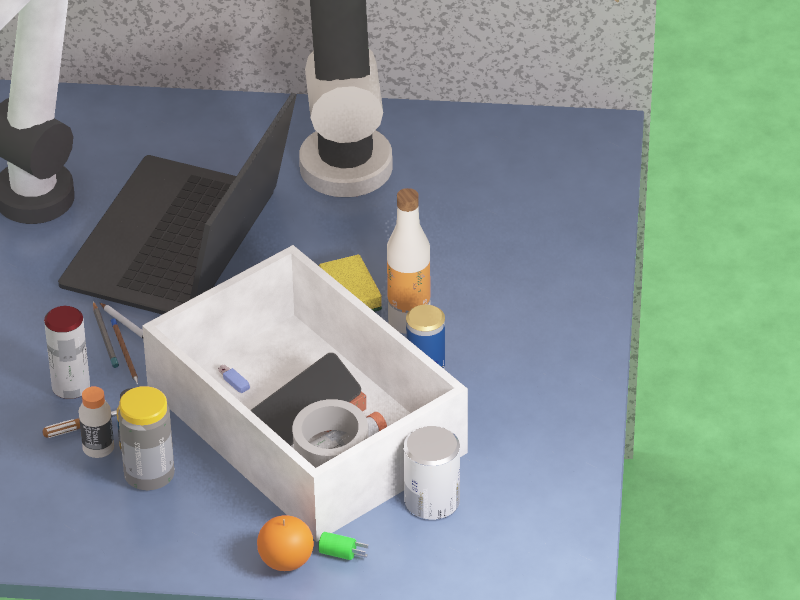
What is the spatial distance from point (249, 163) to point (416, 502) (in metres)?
0.581

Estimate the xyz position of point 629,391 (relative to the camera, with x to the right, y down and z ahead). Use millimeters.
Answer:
(378, 151, 5349)

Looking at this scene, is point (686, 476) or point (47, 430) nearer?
point (47, 430)

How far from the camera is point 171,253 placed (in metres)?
4.700

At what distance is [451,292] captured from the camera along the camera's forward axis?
4.650 metres

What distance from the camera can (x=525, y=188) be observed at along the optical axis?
15.810 feet

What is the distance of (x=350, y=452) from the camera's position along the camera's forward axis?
4.241 metres

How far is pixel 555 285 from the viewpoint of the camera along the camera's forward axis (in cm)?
465.8

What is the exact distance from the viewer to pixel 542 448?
441.3 cm

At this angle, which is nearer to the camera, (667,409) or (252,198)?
(252,198)

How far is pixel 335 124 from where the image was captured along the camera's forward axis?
4724 millimetres

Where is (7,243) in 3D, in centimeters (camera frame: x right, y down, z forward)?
(-57.3, -8.2, 474.1)

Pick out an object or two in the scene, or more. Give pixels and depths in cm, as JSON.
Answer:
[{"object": "plug", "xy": [340, 546], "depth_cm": 424.6}, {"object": "can", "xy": [432, 472], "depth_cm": 425.0}]

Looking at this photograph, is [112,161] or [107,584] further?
[112,161]

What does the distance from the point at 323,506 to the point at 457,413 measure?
0.756 feet

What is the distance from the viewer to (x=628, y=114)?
4.945 meters

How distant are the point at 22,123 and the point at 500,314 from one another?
2.440 feet

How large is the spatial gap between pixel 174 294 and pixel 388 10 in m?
0.574
